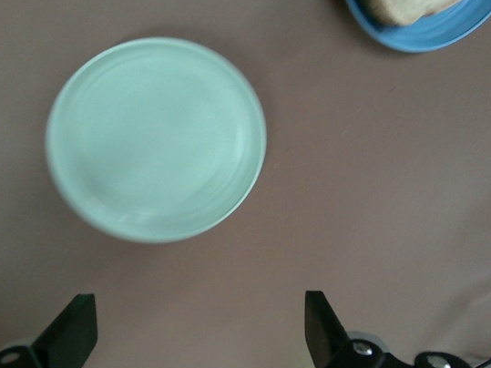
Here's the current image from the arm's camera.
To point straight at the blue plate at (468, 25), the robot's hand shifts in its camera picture up.
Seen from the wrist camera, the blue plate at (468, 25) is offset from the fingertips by 25.7 cm right.
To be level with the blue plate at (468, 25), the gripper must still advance 20.8 cm.
